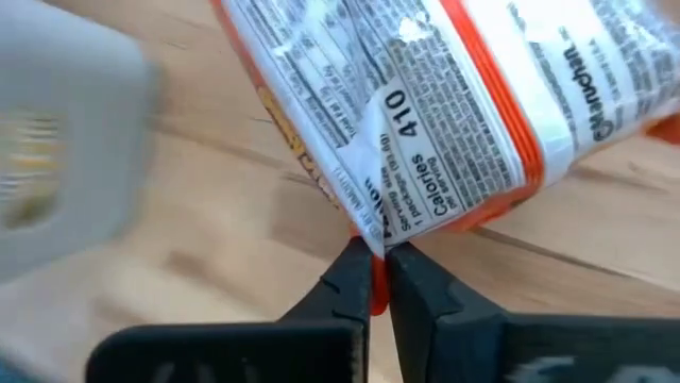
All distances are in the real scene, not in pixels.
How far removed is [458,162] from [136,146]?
18.0 cm

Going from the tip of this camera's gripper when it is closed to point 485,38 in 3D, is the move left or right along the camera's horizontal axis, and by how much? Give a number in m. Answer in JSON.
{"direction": "right", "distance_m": 0.025}

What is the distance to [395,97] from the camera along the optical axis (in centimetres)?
9.2

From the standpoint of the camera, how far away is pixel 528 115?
3.43 inches

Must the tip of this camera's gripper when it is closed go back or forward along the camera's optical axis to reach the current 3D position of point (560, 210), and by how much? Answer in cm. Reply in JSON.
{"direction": "forward", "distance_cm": 3.9}

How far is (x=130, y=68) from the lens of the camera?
0.174 m

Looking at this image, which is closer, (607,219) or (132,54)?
(607,219)

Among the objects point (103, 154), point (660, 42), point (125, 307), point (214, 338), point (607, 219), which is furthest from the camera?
point (125, 307)

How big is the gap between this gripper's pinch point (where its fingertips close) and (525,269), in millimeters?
87

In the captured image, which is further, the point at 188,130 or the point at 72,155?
the point at 188,130

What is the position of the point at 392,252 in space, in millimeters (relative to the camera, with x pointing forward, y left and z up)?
(91, -12, -16)

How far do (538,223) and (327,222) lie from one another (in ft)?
0.323

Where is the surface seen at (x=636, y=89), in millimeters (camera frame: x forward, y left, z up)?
(88, -75, 26)

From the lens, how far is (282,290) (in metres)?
0.194

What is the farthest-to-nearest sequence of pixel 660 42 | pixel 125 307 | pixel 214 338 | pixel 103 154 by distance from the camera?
pixel 125 307 → pixel 103 154 → pixel 660 42 → pixel 214 338

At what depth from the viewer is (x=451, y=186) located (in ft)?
0.304

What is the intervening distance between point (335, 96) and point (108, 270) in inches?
8.70

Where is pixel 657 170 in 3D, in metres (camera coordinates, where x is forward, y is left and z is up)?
(0.136, -0.124, 0.008)

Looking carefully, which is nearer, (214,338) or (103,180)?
(214,338)

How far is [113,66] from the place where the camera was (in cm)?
16.5

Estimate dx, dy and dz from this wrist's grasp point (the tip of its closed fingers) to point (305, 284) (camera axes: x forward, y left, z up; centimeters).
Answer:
(8.0, 3.3, -3.3)

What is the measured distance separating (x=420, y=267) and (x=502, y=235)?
93 mm

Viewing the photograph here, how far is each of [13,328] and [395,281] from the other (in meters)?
0.341

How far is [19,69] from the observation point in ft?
0.424

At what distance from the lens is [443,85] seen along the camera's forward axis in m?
0.089

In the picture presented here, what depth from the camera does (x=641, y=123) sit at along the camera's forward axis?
0.093 meters

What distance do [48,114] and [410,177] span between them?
0.155 metres
